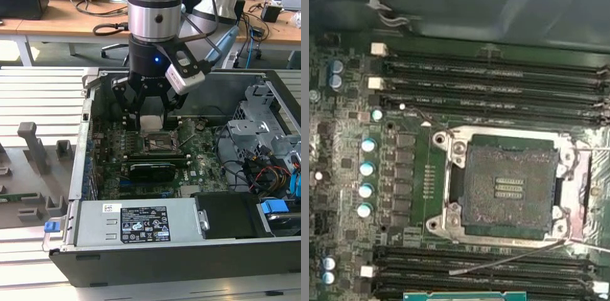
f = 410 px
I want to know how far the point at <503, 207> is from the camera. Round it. roughly 27 centimetres
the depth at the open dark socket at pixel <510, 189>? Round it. roughly 27 centimetres
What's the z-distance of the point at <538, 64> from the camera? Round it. roughly 27 centimetres
